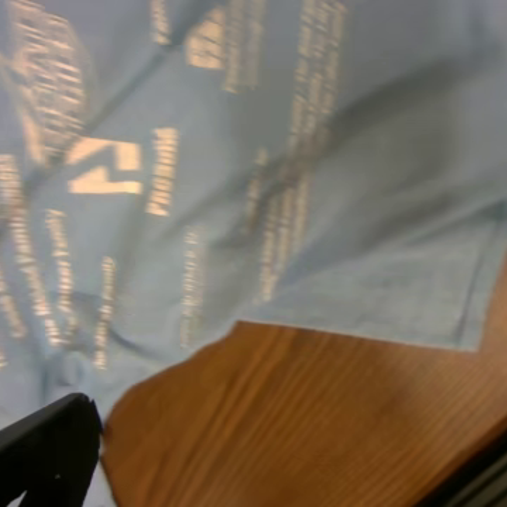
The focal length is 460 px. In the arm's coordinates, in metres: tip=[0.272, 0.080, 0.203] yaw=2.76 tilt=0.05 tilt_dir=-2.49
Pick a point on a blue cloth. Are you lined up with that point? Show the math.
Blue cloth: pixel (164, 168)
Going straight down, the gripper lands at: (305, 182)
Error right in the image ≈ -0.089 m
Error up in the image ≈ 0.009 m
Image right, in the arm's axes = (cos(yaw), sin(yaw)) = (cos(2.76), sin(2.76)) = (-0.928, 0.372)
Image up, in the arm's axes = (-sin(yaw), cos(yaw)) = (-0.372, -0.928)
Move = error right × image right + error up × image up = -0.089 × (-0.928, 0.372) + 0.009 × (-0.372, -0.928) = (0.079, -0.041) m
Target = tip + move = (0.272, 0.080) + (0.079, -0.041) = (0.351, 0.039) m
Distance to move = √(0.079² + (-0.041)²) = 0.089 m
Lined up (within 0.02 m)? 0.089 ≥ 0.02, so no
